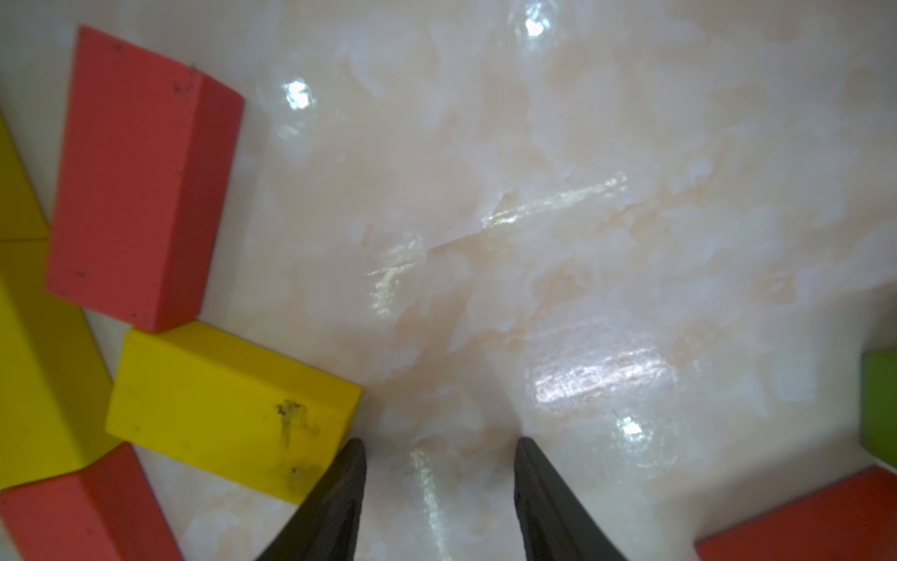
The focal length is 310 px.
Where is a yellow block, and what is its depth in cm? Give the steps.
Location: (213, 402)
Edge pixels: (119, 364), (338, 450)
Apparent size = sqrt((338 - 119)**2 + (450 - 364)**2) = 235 px
Actual size ~ 6.2 cm
Depth = focal length * actual size / apparent size = 310 * 6.2 / 235 = 8.2 cm
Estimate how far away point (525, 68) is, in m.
0.08
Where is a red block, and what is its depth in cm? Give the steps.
Location: (154, 118)
Edge pixels: (109, 315), (163, 57)
Apparent size = sqrt((163 - 109)**2 + (315 - 57)**2) = 264 px
Actual size ~ 6.1 cm
Depth = focal length * actual size / apparent size = 310 * 6.1 / 264 = 7.2 cm
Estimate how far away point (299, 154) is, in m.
0.09
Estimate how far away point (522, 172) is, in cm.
8.5
